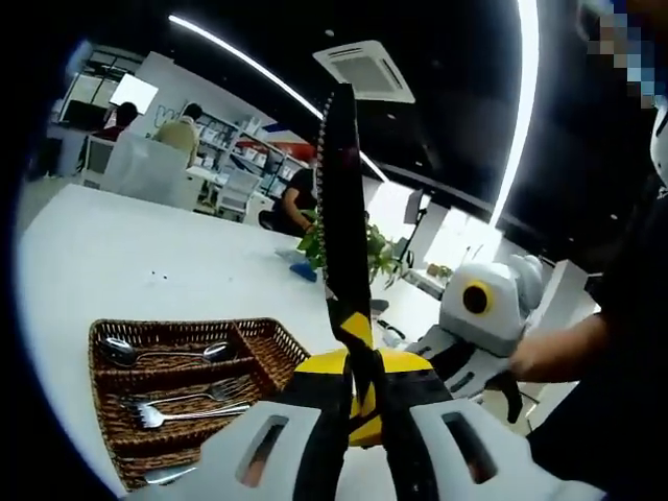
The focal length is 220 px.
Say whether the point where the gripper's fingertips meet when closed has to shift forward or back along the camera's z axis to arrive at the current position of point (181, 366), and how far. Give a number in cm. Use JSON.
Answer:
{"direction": "forward", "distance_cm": 6.2}

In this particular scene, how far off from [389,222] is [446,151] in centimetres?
264.3

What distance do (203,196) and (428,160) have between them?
4.052 metres

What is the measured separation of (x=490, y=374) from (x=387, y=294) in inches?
42.71

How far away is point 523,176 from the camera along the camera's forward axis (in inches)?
95.92

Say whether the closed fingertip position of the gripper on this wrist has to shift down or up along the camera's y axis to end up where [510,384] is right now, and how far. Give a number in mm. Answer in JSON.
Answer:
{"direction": "down", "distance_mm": 51}

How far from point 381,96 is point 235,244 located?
235.5cm

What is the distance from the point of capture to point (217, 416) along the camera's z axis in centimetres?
18.4

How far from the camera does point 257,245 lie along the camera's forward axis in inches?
35.77

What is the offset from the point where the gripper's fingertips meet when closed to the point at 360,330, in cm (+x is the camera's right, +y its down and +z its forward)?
(0.6, -1.6, -2.5)

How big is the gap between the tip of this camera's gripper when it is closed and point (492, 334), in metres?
0.113

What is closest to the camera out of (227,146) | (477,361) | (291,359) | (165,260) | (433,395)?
(433,395)

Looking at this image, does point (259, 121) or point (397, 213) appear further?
point (397, 213)

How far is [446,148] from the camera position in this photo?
3.126m

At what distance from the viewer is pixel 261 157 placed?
14.433ft

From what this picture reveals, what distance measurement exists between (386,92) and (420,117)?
979mm

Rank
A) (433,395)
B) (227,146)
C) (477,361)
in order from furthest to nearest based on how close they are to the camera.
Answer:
(227,146) > (477,361) > (433,395)

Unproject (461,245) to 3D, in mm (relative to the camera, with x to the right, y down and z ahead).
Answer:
(2661, -282, 4987)

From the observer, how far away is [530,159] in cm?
196.7

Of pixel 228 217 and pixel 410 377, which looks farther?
pixel 228 217

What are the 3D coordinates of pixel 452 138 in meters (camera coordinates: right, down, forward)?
(1.467, -1.771, 2.706)

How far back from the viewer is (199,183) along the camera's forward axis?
2211 millimetres

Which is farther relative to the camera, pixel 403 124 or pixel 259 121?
pixel 259 121

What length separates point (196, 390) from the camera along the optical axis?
0.648 ft

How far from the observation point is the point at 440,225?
538.3cm

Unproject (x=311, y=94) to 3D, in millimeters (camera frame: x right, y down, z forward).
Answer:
(-769, -2950, 3150)

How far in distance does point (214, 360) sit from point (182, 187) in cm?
281.4
